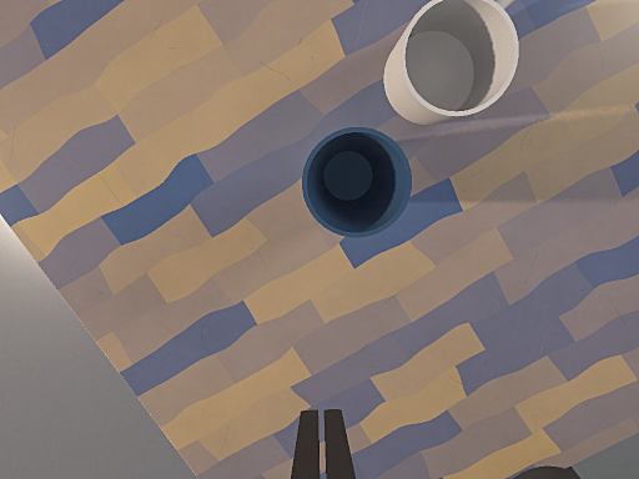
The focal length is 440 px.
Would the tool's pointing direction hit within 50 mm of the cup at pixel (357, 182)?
no
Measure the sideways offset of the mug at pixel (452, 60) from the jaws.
108 mm right.
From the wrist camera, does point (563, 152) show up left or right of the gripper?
Point (563, 152)? right.
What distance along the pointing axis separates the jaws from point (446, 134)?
Point (446, 134): 222 mm.
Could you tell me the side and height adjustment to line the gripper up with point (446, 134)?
Go 107 mm right and 114 mm up.
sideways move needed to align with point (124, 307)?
Best guess: 173 mm left.
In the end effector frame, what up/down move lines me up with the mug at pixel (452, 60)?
The mug at pixel (452, 60) is 170 mm up.
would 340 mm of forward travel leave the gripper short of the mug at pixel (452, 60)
no
